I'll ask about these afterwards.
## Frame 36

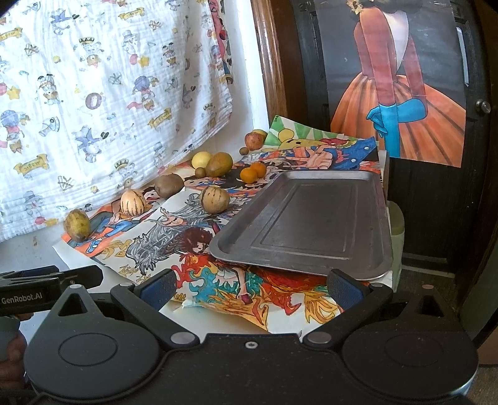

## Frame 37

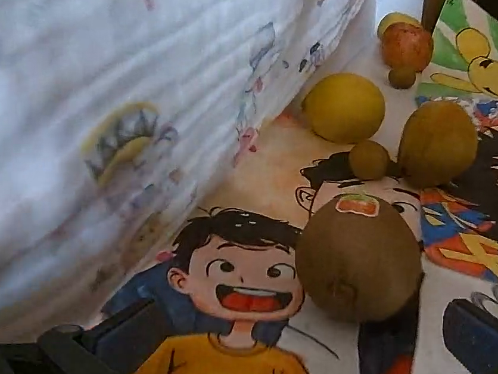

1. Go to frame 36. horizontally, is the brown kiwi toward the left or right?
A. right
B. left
B
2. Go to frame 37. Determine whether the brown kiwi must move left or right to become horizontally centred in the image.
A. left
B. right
A
